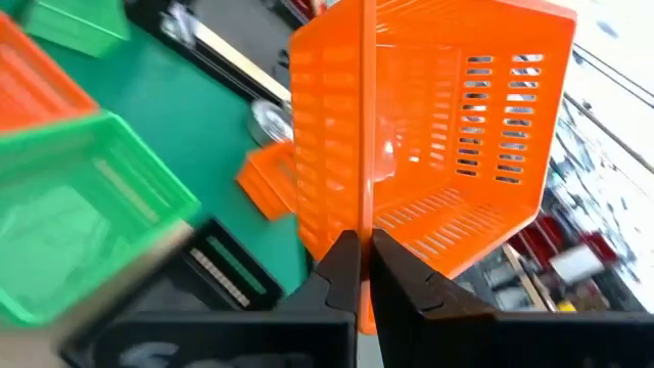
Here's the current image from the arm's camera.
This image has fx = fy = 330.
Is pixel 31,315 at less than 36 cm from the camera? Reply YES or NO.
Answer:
YES
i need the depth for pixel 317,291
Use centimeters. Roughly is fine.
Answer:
6 cm
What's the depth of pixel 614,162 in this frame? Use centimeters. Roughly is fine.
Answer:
236 cm
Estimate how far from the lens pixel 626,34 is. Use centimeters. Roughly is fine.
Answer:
232 cm
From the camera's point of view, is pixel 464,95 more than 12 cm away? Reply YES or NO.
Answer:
YES
